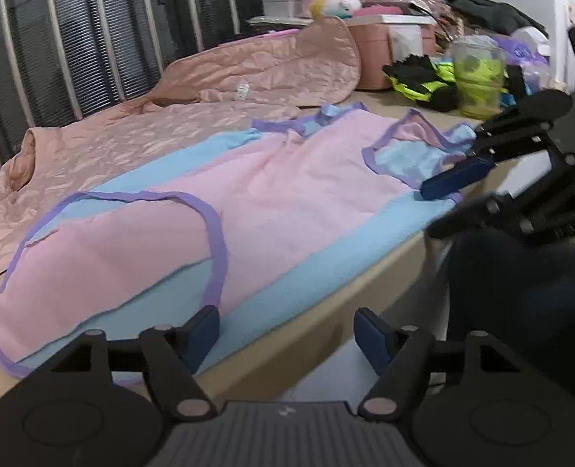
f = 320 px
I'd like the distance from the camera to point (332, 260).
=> Approximately 19.2 cm.
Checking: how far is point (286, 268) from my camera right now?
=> Approximately 19.1 cm.
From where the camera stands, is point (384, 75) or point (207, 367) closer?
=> Point (207, 367).
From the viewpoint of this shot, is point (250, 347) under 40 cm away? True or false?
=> True.
